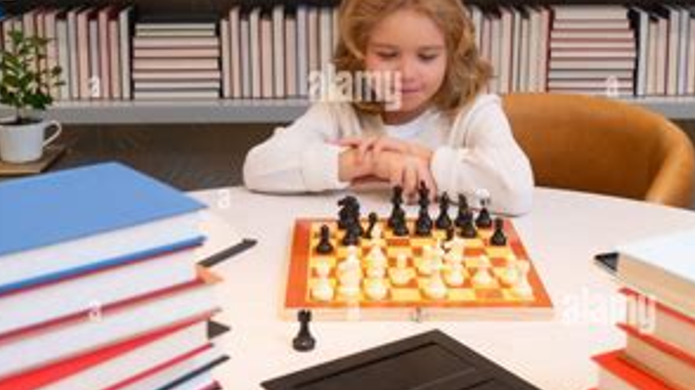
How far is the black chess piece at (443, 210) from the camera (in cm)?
156.9
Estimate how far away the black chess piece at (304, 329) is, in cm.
115.5
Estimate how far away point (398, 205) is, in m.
1.59
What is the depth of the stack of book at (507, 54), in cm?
285.9
